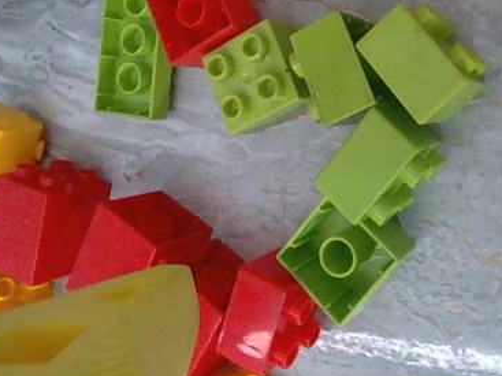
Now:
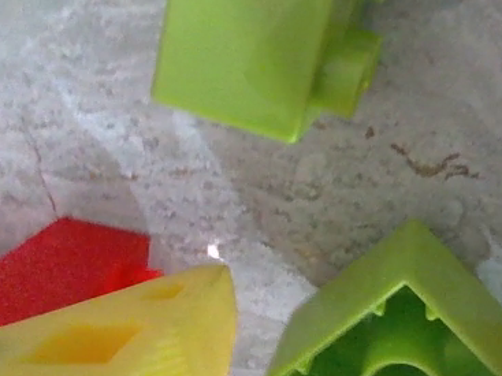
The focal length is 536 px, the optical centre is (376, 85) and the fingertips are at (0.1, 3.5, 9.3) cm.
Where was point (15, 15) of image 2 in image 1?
[293, 137]
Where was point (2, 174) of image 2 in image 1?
[264, 214]
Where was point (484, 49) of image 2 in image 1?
out of view
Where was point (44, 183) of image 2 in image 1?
[283, 223]
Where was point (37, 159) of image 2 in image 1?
[284, 210]
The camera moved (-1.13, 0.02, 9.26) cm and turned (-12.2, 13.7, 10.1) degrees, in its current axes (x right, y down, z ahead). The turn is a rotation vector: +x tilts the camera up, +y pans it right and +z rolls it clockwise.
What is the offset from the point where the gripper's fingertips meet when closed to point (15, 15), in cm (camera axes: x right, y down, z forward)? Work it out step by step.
Same point in image 1: (293, 137)
Lens distortion: small
Corrected for the turn = (293, 137) rotated by (12.2, -13.7, -10.1) degrees = (155, 49)
Disparity in x = 155 - 15 = 140 px
Pixels from centre = 155 - 376 = -221 px
Depth = (focal length × move right - pixels from centre × move ahead) / disparity = (536 × (-1.13) - (-221) × 9.26) / 140 = (-605.68 - (-2046.46)) / 140 = 1440.78 / 140 = 10.3 cm
Right of the camera = (x - centre x) × depth / focal length = (15 - 376) × 10.3 / 536 = -6.9 cm
Down from the camera = (y - centre y) × depth / focal length = (15 - 85) × 10.3 / 536 = -1.3 cm
Offset = (right, down, depth) - fingertips = (-6.9, -1.3, 10.3) - (0.1, 3.5, 9.3) = (-7.0, -4.8, 1.0) cm
Between the fingers? no
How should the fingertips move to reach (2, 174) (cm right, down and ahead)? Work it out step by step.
Same point in image 1: (264, 214)
Lens distortion: small
Corrected for the turn = (264, 214) rotated by (12.2, -13.7, -10.1) degrees = (143, 133)
Disparity in x = 143 - 2 = 141 px
Pixels from centre = 143 - 376 = -233 px
Depth = (focal length × move right - pixels from centre × move ahead) / disparity = (536 × (-1.13) - (-233) × 9.26) / 141 = (-605.68 - (-2157.58)) / 141 = 1551.9 / 141 = 11.0 cm
Right of the camera = (x - centre x) × depth / focal length = (2 - 376) × 11.0 / 536 = -7.7 cm
Down from the camera = (y - centre y) × depth / focal length = (174 - 85) × 11.0 / 536 = 1.8 cm
Offset = (right, down, depth) - fingertips = (-7.7, 1.8, 11.0) - (0.1, 3.5, 9.3) = (-7.8, -1.7, 1.7) cm
Between the fingers? no
